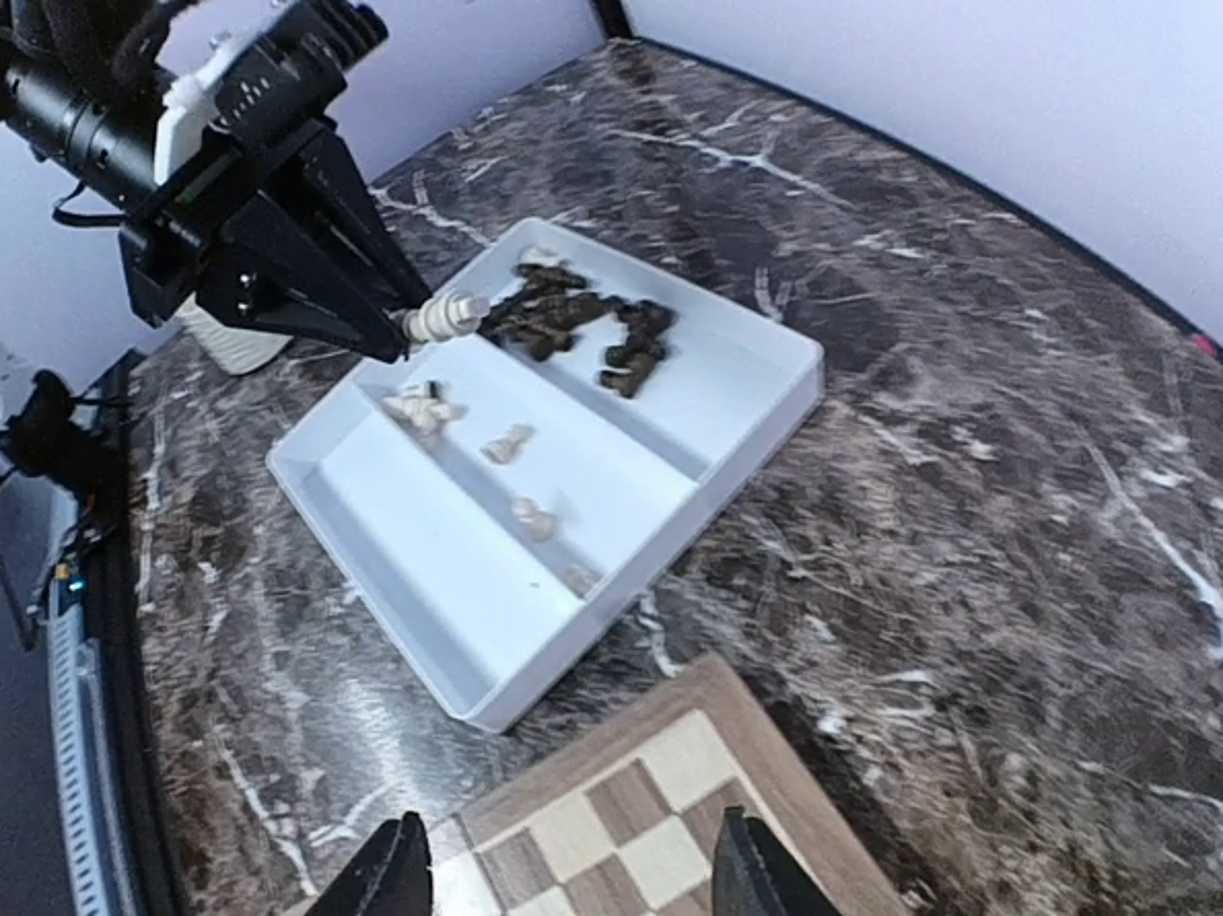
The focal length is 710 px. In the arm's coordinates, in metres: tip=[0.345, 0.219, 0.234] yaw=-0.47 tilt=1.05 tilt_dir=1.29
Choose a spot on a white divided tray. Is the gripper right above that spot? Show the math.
White divided tray: pixel (486, 608)
Going straight down, the gripper lands at: (734, 878)
Error right in the picture ~ -0.122 m
Error up in the picture ~ 0.149 m
Picture right, in the arm's axes = (cos(yaw), sin(yaw)) = (cos(-0.47), sin(-0.47)) = (0.892, -0.453)
Picture up, in the arm's axes = (-sin(yaw), cos(yaw)) = (0.453, 0.892)
Move = error right * picture right + error up * picture up = -0.122 * (0.892, -0.453) + 0.149 * (0.453, 0.892) = (-0.041, 0.188) m
New position = tip + move = (0.345, 0.219) + (-0.041, 0.188) = (0.304, 0.407) m
Distance to move = sqrt((-0.041)**2 + 0.188**2) = 0.192 m
Lined up (within 0.02 m)? 0.192 >= 0.02, so no
